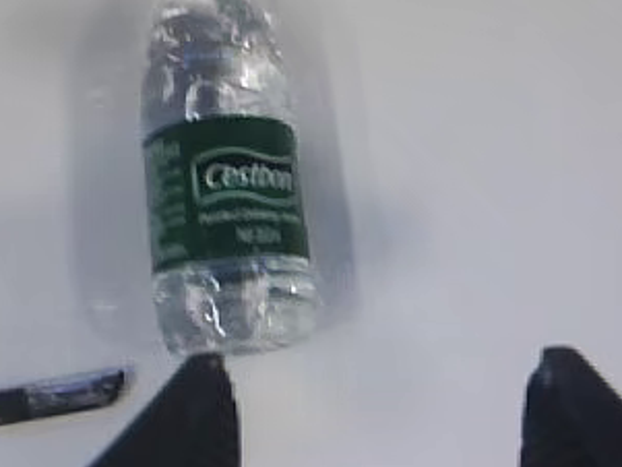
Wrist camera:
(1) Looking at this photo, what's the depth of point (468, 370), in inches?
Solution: About 16.3 in.
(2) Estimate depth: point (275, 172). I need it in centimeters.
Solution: It's about 38.3 cm away.
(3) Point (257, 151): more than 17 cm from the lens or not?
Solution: Yes
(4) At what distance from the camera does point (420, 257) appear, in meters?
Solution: 0.424 m from the camera.
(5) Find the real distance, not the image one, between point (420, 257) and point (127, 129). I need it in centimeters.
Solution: I'd say 13.8 cm.
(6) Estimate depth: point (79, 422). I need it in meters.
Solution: Looks like 0.417 m.
